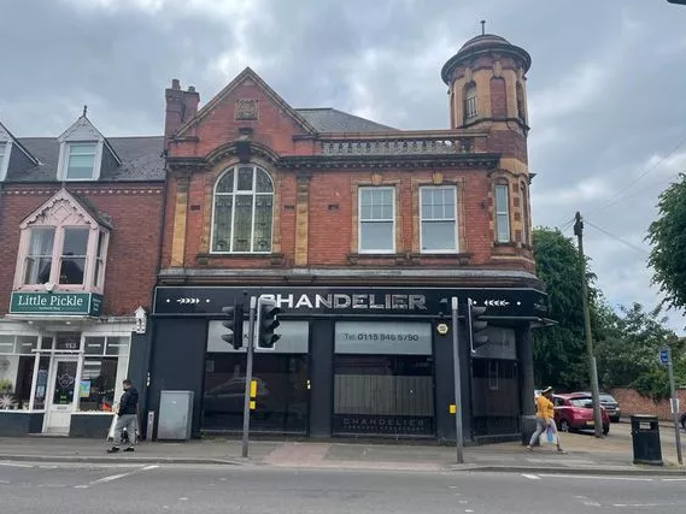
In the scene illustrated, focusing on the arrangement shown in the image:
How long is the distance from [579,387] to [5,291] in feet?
106

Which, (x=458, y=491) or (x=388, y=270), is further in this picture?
(x=388, y=270)

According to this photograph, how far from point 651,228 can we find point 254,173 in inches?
609

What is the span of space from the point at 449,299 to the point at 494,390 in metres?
3.05

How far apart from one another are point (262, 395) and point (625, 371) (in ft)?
95.3

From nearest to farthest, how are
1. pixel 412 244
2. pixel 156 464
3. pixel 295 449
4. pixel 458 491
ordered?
pixel 458 491 → pixel 156 464 → pixel 295 449 → pixel 412 244

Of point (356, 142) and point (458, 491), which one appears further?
point (356, 142)

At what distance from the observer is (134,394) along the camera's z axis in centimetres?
1448

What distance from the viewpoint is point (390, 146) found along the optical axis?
18.2 m

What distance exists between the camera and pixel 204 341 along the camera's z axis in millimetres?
17059

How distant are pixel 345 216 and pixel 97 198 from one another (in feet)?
26.2

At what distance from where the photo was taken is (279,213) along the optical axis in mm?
17854

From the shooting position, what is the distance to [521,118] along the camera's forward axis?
1902cm

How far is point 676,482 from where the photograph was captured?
11144mm

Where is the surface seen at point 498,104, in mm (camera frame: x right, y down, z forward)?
(4905, -4833, 18486)

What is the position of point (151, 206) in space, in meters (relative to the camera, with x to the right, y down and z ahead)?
(-6.02, -1.59, 18.29)

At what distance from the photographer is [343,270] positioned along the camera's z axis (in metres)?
17.2

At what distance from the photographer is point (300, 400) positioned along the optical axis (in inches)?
655

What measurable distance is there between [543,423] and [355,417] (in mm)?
5066

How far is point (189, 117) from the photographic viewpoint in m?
19.6

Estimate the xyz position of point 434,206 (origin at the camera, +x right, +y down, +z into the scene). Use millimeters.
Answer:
(2782, -1541, 17795)

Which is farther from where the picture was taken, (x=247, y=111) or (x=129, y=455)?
(x=247, y=111)

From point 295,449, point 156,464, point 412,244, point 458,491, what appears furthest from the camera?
point 412,244
